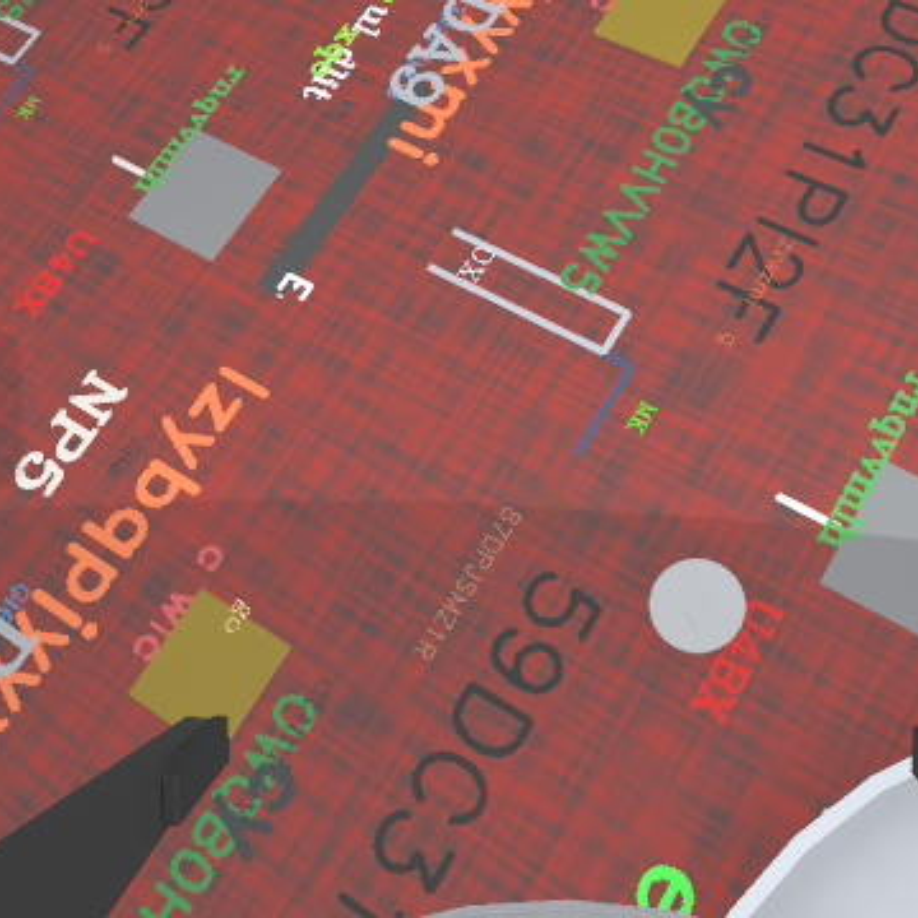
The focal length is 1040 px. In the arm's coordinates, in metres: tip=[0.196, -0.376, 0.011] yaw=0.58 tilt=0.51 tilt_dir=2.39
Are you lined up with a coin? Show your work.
Coin: pixel (697, 605)
Going straight down, the gripper lands at: (615, 776)
Offset right in the image ≈ 0.020 m
Offset up in the image ≈ 0.040 m
Image right, in the arm's axes = (cos(yaw), sin(yaw)) = (cos(0.58), sin(0.58)) = (0.836, 0.548)
Image up, in the arm's axes = (-sin(yaw), cos(yaw)) = (-0.548, 0.836)
Move = offset right · image right + offset up · image up = 0.020 · (0.836, 0.548) + 0.040 · (-0.548, 0.836) = (-0.005, 0.044) m
New position = tip + move = (0.196, -0.376) + (-0.005, 0.044) = (0.191, -0.332) m
Length of the move = √((-0.005)² + 0.044²) = 0.044 m
Lined up (within 0.02 m)? 0.044 ≥ 0.02, so no
